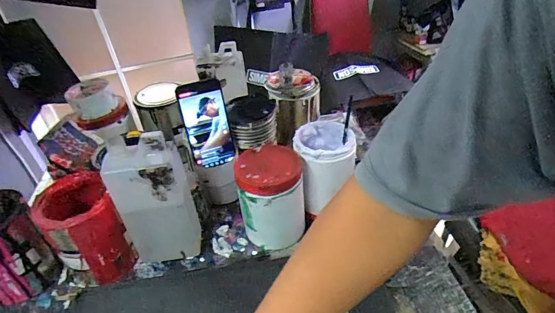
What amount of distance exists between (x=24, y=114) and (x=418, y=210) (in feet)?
7.18

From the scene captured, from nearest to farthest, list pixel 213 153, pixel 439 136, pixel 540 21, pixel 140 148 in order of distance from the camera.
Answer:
pixel 540 21
pixel 439 136
pixel 140 148
pixel 213 153

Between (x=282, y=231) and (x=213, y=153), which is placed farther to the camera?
(x=213, y=153)

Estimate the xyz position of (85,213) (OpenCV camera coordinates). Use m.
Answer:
(-0.260, 0.078, 0.482)

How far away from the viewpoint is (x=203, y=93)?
59.2 cm

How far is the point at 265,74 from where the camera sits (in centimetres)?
195.4

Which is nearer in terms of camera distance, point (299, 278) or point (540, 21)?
point (540, 21)

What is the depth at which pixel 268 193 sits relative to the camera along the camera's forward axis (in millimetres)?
497

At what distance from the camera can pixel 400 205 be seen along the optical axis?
309 mm

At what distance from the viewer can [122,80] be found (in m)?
2.04

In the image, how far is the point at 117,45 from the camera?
193.9cm

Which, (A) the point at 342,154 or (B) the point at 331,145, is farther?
(B) the point at 331,145

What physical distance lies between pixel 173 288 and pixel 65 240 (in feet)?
0.55

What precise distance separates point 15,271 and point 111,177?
0.23m

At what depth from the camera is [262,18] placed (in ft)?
6.21

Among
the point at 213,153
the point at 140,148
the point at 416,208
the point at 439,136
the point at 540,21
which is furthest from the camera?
the point at 213,153

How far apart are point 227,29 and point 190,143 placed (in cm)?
141.8

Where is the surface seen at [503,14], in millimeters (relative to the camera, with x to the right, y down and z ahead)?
(135, -85, 212)

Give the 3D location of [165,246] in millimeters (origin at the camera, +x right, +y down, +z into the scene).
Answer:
(-176, 142, 559)

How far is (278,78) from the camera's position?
770 millimetres

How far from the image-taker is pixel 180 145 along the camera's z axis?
76.0 centimetres

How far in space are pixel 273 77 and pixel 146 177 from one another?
0.40m

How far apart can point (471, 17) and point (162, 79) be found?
2.27 metres
